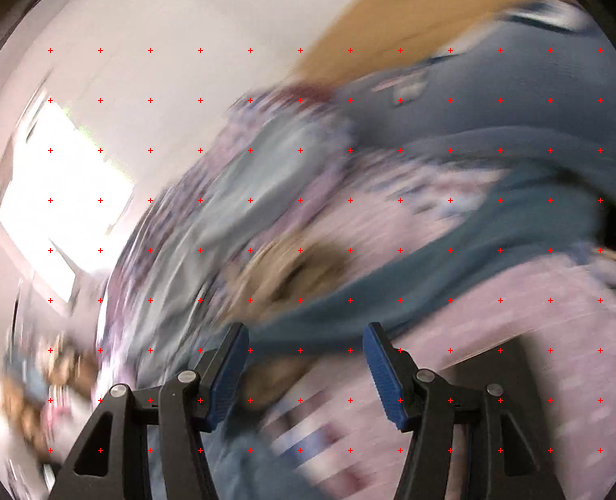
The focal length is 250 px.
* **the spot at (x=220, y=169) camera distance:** 79.1 cm
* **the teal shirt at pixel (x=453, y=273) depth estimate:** 20.6 cm
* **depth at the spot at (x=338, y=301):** 26.2 cm
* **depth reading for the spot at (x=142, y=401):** 5.9 cm
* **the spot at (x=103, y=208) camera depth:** 110.6 cm
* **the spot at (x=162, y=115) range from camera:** 97.6 cm
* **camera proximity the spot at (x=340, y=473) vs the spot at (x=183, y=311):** the spot at (x=340, y=473)
